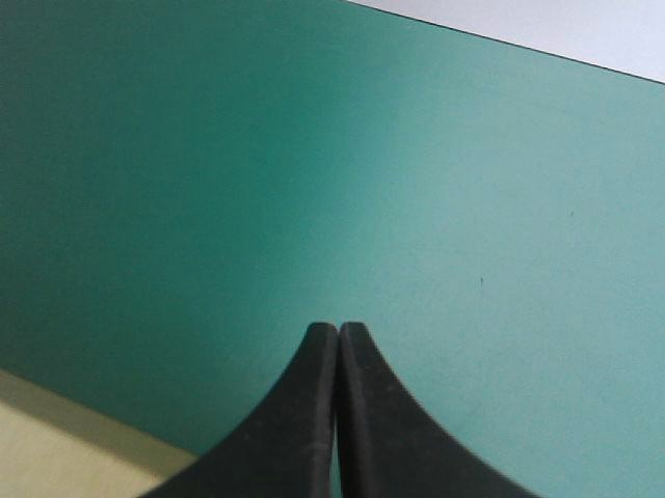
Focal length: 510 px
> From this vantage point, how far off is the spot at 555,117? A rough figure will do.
about 43 cm
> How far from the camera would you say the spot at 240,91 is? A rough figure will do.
about 47 cm
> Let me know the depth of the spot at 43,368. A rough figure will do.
about 40 cm
